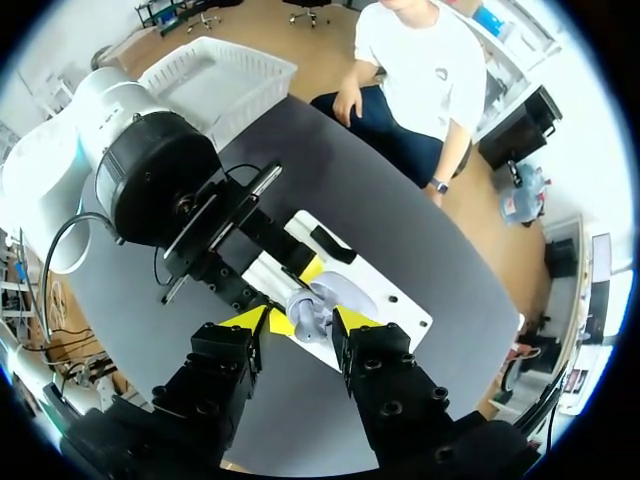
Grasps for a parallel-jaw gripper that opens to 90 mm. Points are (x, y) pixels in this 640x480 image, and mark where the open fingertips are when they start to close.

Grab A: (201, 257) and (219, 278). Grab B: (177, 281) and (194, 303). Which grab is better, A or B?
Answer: B

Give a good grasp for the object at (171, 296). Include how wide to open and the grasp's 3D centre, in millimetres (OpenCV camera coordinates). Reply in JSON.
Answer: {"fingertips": [[178, 277], [199, 301]], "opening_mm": 28, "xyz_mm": [-98, 46, 150]}

